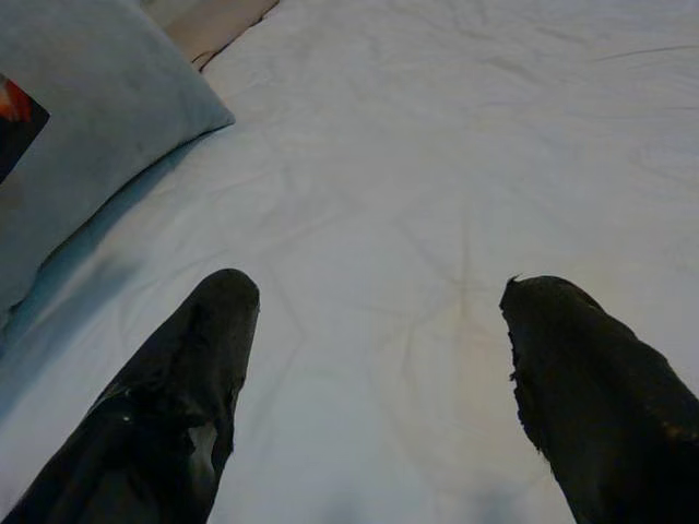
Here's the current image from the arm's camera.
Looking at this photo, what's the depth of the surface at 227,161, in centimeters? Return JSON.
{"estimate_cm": 45.7}
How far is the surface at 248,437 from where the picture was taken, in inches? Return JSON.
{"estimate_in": 9.7}
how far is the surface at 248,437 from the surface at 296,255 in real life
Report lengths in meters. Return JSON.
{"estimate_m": 0.140}
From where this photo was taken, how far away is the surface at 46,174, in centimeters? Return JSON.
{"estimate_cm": 32.3}
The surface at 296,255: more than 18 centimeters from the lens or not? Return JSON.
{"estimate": true}
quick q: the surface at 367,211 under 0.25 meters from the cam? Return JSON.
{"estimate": false}
